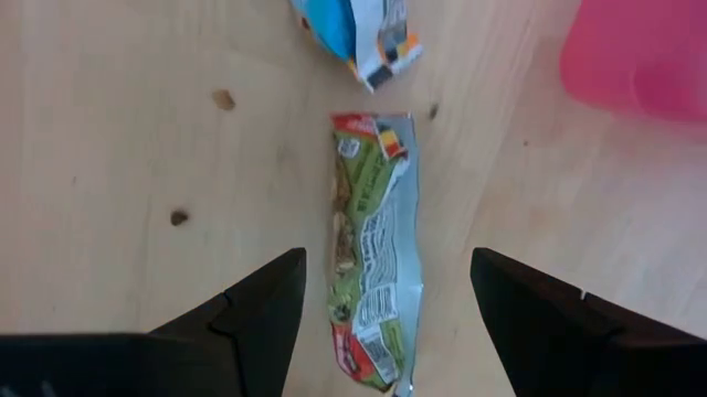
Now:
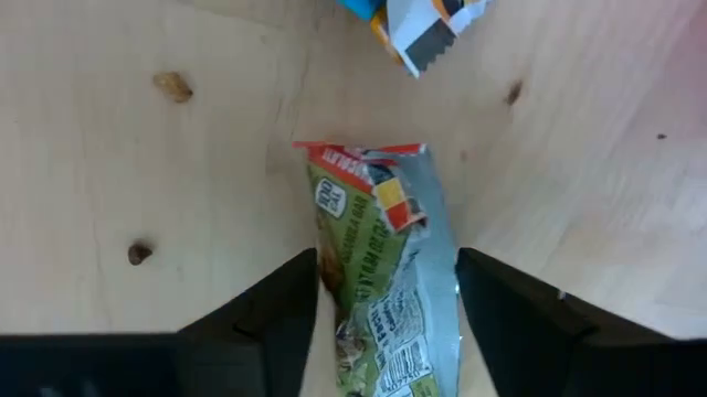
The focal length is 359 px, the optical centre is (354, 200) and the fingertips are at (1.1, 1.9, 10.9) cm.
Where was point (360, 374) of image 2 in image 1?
[348, 288]
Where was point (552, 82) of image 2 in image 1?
[456, 104]
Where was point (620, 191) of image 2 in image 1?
[508, 180]
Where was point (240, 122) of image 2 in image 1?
[263, 126]
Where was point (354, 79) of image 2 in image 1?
[335, 101]
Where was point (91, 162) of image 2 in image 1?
[158, 147]
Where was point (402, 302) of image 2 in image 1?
[383, 241]
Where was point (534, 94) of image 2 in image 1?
[445, 112]
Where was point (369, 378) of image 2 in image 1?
[353, 296]
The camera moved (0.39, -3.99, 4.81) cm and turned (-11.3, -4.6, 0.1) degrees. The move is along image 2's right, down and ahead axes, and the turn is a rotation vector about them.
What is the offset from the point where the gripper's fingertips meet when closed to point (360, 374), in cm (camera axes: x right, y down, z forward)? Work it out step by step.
In image 1: (348, 288)
Lens distortion: small
Corrected for the turn = (348, 288) rotated by (11.3, 4.6, -0.1) degrees = (377, 216)
Parallax in y = 216 - 374 = -158 px
Pixels from centre = 216 - 200 = 16 px
Depth = (focal length × move down - pixels from centre × move ahead) / parallax = (359 × (-3.99) - 16 × 4.81) / (-158) = (-1432.41 - 76.96) / (-158) = -1509.37 / (-158) = 9.6 cm
Right of the camera = (x - centre x) × depth / focal length = (360 - 354) × 9.6 / 359 = 0.2 cm
Down from the camera = (y - centre y) × depth / focal length = (374 - 200) × 9.6 / 359 = 4.7 cm
Offset = (right, down, depth) - fingertips = (0.2, 4.7, 9.6) - (1.1, 1.9, 10.9) = (-0.9, 2.8, -1.3) cm
Would the fingertips close on that exact spot? no
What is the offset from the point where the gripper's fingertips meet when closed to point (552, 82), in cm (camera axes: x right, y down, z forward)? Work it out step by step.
In image 1: (456, 104)
Lens distortion: small
Corrected for the turn = (456, 104) rotated by (11.3, 4.6, -0.1) degrees = (497, 18)
Parallax in y = 18 - 82 = -64 px
Pixels from centre = 18 - 200 = -182 px
Depth = (focal length × move down - pixels from centre × move ahead) / parallax = (359 × (-3.99) - (-182) × 4.81) / (-64) = (-1432.41 - (-875.42)) / (-64) = -556.99 / (-64) = 8.7 cm
Right of the camera = (x - centre x) × depth / focal length = (552 - 354) × 8.7 / 359 = 4.8 cm
Down from the camera = (y - centre y) × depth / focal length = (82 - 200) × 8.7 / 359 = -2.9 cm
Offset = (right, down, depth) - fingertips = (4.8, -2.9, 8.7) - (1.1, 1.9, 10.9) = (3.7, -4.8, -2.2) cm
Would the fingertips close on that exact spot? no
